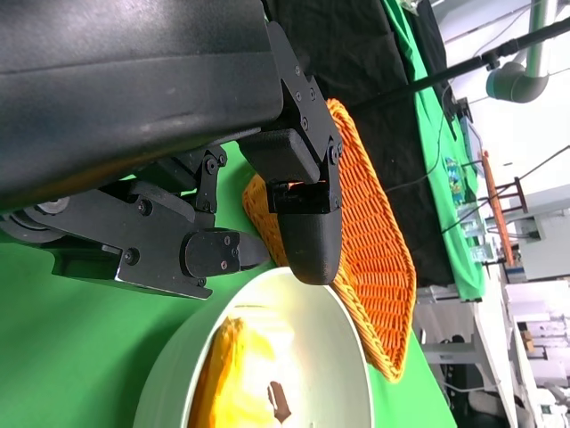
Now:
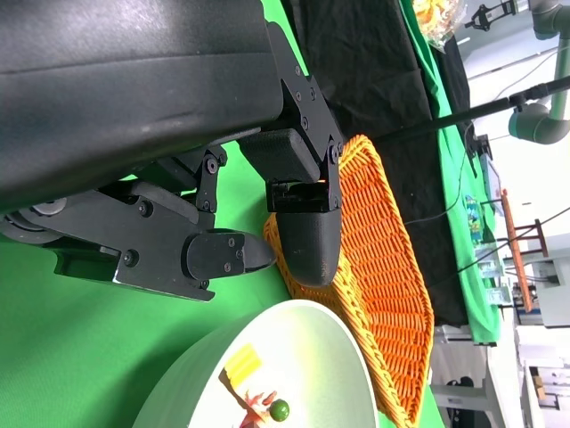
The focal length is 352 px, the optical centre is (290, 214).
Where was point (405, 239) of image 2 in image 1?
[383, 200]
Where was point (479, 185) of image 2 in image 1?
[460, 148]
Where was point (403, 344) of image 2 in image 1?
[388, 301]
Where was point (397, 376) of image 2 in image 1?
[383, 330]
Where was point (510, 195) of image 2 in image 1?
[491, 157]
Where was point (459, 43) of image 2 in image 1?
[433, 5]
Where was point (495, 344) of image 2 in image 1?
[481, 299]
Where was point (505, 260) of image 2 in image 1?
[487, 220]
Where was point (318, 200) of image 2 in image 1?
moved
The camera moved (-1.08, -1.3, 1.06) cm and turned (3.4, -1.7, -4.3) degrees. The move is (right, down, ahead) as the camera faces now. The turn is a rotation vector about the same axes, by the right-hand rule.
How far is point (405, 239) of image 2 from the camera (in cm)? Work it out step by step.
In image 1: (383, 200)
Lens distortion: small
Corrected for the turn = (383, 200) rotated by (-3.4, 1.7, 4.3) degrees = (394, 228)
Disparity in x = 394 - 405 = -11 px
Pixels from centre = 394 - 290 = 104 px
Depth = (focal length * move right - pixels from centre * move ahead) / disparity = (352 * (-1.08) - 104 * 1.06) / (-11) = (-380.16 - 110.24) / (-11) = -490.4 / (-11) = 44.6 cm
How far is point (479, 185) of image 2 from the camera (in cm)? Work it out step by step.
In image 1: (460, 148)
Lens distortion: small
Corrected for the turn = (460, 148) rotated by (-3.4, 1.7, 4.3) degrees = (475, 182)
Disparity in x = 475 - 479 = -4 px, too small to triangulate
Depth by eye ≈ 127.2 cm
